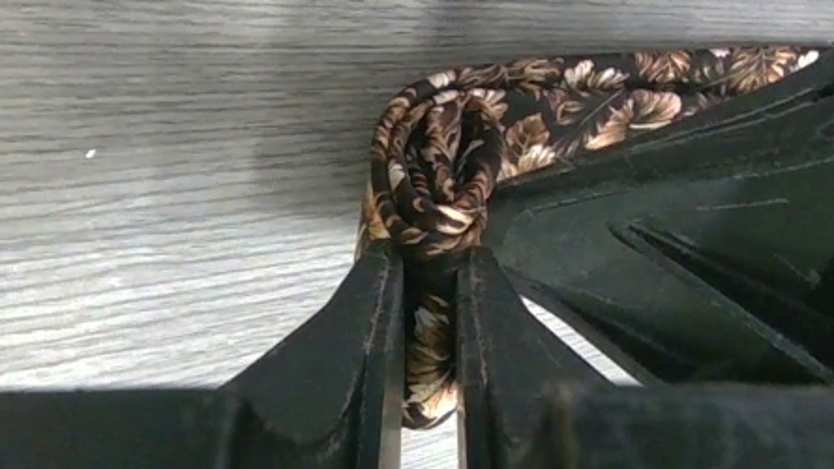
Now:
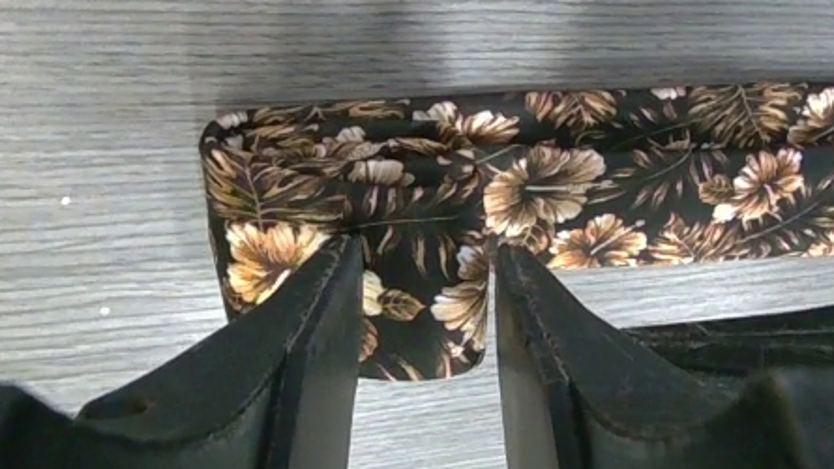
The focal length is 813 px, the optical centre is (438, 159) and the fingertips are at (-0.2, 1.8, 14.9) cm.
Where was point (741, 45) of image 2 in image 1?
[681, 4]
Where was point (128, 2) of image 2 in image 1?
out of view
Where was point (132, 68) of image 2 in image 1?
[179, 6]
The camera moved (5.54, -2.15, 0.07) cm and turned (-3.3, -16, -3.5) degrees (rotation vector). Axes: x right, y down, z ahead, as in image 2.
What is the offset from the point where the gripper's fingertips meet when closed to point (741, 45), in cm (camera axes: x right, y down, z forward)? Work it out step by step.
In image 1: (681, 4)
Lens distortion: small
With the camera's turn undone = (681, 4) rotated by (3.3, 16, 3.5) degrees = (977, -46)
Disparity in x = 977 - 741 = 236 px
Pixels from centre = 977 - 438 = 539 px
Depth = (focal length * move right - pixels from centre * move ahead) / disparity = (813 * 5.54 - 539 * 0.07) / 236 = (4504.02 - 37.73) / 236 = 4466.29 / 236 = 18.9 cm
Right of the camera = (x - centre x) * depth / focal length = (741 - 438) * 18.9 / 813 = 7.0 cm
Down from the camera = (y - centre y) * depth / focal length = (45 - 159) * 18.9 / 813 = -2.7 cm
Offset = (right, down, depth) - fingertips = (7.0, -2.7, 18.9) - (-0.2, 1.8, 14.9) = (7.2, -4.5, 4.0) cm
Is that point where the fingertips would close? no
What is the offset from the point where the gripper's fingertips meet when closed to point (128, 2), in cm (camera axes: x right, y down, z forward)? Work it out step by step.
In image 1: out of view, so can't triangulate
Estimated depth: about 14.8 cm
Right of the camera = (x - centre x) * depth / focal length = (128 - 438) * 14.8 / 813 = -5.6 cm
Down from the camera = (y - centre y) * depth / focal length = (2 - 159) * 14.8 / 813 = -2.9 cm
Offset = (right, down, depth) - fingertips = (-5.6, -2.9, 14.8) - (-0.2, 1.8, 14.9) = (-5.4, -4.7, -0.1) cm
Is that point where the fingertips would close? no
